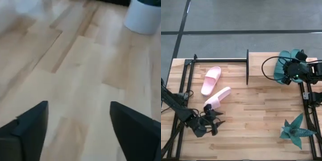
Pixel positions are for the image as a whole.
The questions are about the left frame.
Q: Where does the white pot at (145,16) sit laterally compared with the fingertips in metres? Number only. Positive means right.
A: 0.200
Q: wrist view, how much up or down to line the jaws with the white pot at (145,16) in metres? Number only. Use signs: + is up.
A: 0.089
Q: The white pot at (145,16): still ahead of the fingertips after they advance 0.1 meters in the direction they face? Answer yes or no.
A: Yes.
